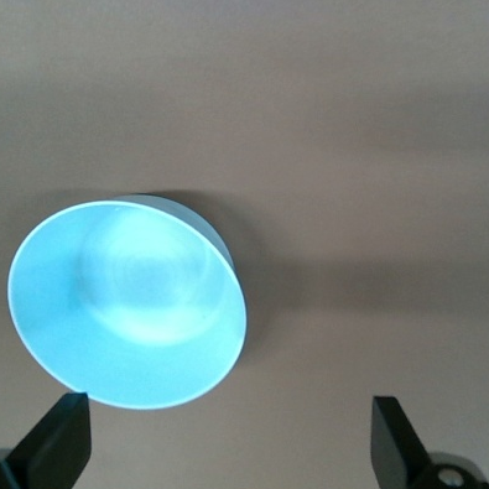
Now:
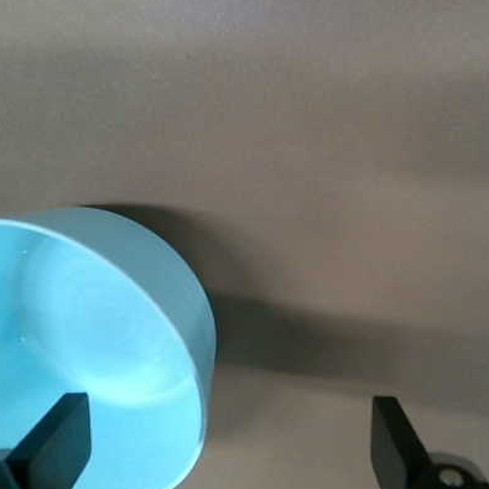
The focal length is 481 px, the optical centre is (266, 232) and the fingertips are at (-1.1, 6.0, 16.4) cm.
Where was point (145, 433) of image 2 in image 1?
[182, 359]
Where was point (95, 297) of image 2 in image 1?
[142, 261]
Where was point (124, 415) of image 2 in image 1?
[160, 351]
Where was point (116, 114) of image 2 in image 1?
[160, 126]
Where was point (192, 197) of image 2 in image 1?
[216, 182]
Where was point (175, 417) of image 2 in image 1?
[203, 346]
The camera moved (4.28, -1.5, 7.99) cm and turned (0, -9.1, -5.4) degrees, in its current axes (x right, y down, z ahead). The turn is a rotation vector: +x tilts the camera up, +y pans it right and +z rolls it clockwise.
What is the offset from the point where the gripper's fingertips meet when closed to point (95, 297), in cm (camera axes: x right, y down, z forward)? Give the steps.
Match in image 1: (142, 261)
Lens distortion: small
With the camera's turn undone = (142, 261) rotated by (0, 9.1, 5.4) degrees = (219, 252)
Parallax in x = 219 - 95 = 124 px
Pixels from centre = 219 - 266 = -47 px
Depth = (focal length * move right - pixels from centre * move ahead) / parallax = (481 * 4.28 - (-47) * 7.99) / 124 = (2058.68 - (-375.53)) / 124 = 2434.21 / 124 = 19.6 cm
Right of the camera = (x - centre x) * depth / focal length = (95 - 266) * 19.6 / 481 = -7.0 cm
Down from the camera = (y - centre y) * depth / focal length = (297 - 232) * 19.6 / 481 = 2.6 cm
Offset = (right, down, depth) - fingertips = (-7.0, 2.6, 19.6) - (-1.1, 6.0, 16.4) = (-5.9, -3.4, 3.2) cm
Between the fingers? no
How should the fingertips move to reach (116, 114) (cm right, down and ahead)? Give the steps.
Match in image 1: (160, 126)
Lens distortion: small
With the camera's turn undone = (160, 126) rotated by (0, 9.1, 5.4) degrees = (248, 122)
Parallax in x = 248 - 116 = 132 px
Pixels from centre = 248 - 266 = -18 px
Depth = (focal length * move right - pixels from centre * move ahead) / parallax = (481 * 4.28 - (-18) * 7.99) / 132 = (2058.68 - (-143.82)) / 132 = 2202.5 / 132 = 16.7 cm
Right of the camera = (x - centre x) * depth / focal length = (116 - 266) * 16.7 / 481 = -5.2 cm
Down from the camera = (y - centre y) * depth / focal length = (114 - 232) * 16.7 / 481 = -4.1 cm
Offset = (right, down, depth) - fingertips = (-5.2, -4.1, 16.7) - (-1.1, 6.0, 16.4) = (-4.1, -10.1, 0.3) cm
Between the fingers? no
